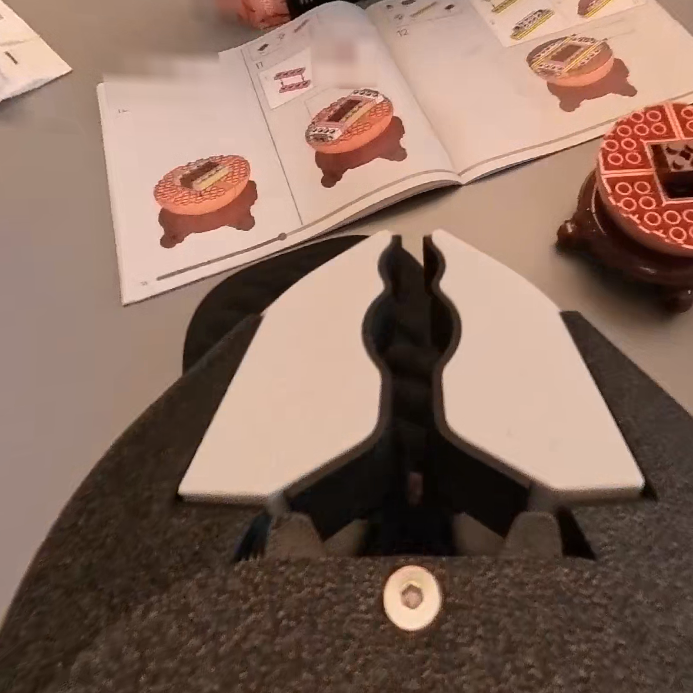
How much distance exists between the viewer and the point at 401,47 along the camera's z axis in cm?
29.7

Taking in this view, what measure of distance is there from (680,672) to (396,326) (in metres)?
0.179

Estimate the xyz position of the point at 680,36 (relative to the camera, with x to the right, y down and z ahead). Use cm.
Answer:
(22.9, -21.1, 26.4)

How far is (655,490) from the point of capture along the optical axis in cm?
6.2

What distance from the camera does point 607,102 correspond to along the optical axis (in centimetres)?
25.8

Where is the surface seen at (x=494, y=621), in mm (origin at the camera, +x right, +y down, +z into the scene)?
(16, 27, 52)

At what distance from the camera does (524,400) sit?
0.076 m

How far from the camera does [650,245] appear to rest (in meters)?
0.185

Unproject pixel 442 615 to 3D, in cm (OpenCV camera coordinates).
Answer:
(1.1, 2.7, 5.3)

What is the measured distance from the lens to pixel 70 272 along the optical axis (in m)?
0.280

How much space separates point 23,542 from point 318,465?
0.218 meters

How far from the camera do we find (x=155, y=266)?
27.2 centimetres

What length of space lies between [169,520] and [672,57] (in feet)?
1.219

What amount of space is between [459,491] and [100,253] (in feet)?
0.872

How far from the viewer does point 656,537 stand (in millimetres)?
58

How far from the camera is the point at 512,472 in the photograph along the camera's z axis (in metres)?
0.067
